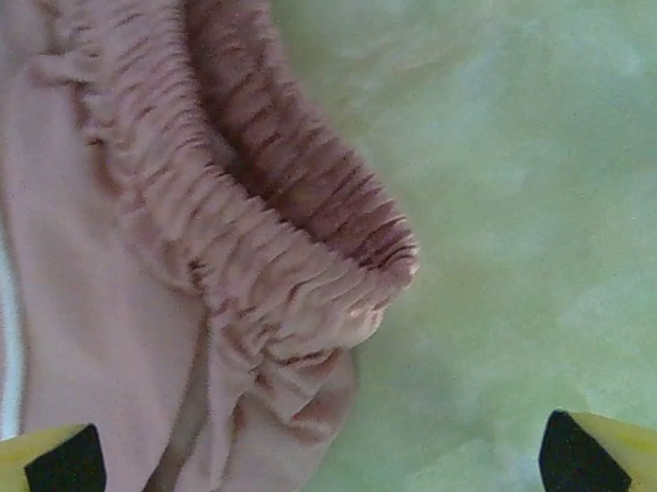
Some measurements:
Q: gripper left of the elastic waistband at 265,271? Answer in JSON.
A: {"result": false}
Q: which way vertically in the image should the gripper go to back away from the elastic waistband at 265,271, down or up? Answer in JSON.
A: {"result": "down"}
